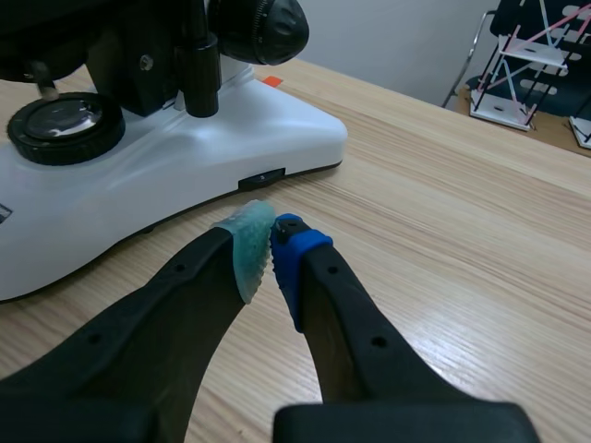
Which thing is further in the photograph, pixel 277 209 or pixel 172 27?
pixel 277 209

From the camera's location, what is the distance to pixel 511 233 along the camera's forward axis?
31.3 cm

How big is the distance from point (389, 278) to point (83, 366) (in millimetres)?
236

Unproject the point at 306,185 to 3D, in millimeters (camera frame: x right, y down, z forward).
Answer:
(4, -31, 328)

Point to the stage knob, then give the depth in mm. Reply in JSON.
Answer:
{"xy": [200, 78], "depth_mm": 213}

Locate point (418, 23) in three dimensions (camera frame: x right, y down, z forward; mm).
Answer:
(371, -620, 1130)

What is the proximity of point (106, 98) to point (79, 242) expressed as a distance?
0.323 feet

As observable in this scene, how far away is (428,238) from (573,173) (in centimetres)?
21.4

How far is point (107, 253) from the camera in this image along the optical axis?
261 millimetres

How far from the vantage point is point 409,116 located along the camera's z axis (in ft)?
1.380

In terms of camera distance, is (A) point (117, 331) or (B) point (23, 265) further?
(B) point (23, 265)

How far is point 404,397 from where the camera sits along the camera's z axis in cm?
5.6

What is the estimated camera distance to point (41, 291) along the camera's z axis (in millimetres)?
236

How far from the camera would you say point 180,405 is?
0.083 m

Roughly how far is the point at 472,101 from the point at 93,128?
102.1 cm

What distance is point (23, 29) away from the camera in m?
0.147

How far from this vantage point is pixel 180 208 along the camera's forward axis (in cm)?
27.1

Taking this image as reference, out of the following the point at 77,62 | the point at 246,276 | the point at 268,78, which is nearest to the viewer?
the point at 246,276
